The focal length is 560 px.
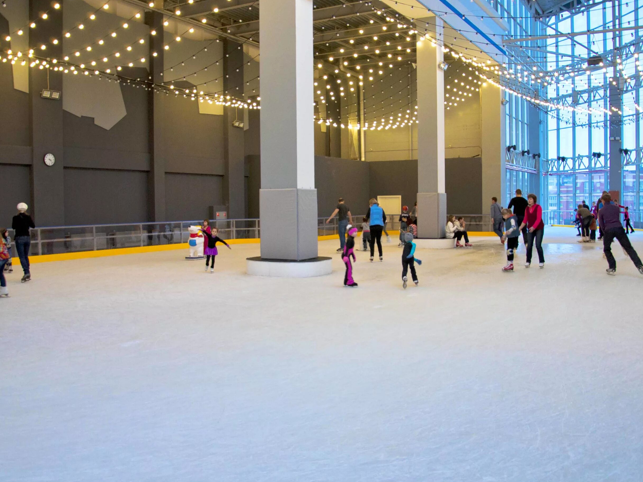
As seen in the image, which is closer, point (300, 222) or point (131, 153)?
point (300, 222)

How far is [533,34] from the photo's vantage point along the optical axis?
2832cm

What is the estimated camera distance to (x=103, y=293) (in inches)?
302

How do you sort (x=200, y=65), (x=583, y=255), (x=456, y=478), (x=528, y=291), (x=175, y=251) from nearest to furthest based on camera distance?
(x=456, y=478)
(x=528, y=291)
(x=583, y=255)
(x=175, y=251)
(x=200, y=65)

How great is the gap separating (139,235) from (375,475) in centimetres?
1420

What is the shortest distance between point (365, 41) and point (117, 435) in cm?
2158

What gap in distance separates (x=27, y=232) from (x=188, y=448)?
8.07 m

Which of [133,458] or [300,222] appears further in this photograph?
[300,222]

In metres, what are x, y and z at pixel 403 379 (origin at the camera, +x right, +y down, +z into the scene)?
(0.54, 0.90, 3.62)

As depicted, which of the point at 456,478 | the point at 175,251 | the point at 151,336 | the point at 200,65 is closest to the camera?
the point at 456,478

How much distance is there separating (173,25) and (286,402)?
1775 cm

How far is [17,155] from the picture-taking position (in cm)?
1414

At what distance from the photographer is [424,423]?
9.39 ft

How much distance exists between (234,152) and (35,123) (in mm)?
7401

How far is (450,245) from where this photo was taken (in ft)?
50.5

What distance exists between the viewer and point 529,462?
2400 mm

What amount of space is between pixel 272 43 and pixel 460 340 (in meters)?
6.95

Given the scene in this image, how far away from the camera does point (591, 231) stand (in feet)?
54.9

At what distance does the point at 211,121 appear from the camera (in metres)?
19.9

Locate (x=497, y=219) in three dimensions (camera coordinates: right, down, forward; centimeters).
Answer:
(555, -67, 1734)

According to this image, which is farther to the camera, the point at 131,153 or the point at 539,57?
the point at 539,57

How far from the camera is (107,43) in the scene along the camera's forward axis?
53.5 feet

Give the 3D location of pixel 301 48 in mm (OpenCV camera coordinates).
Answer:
(-348, -3334, 9588)
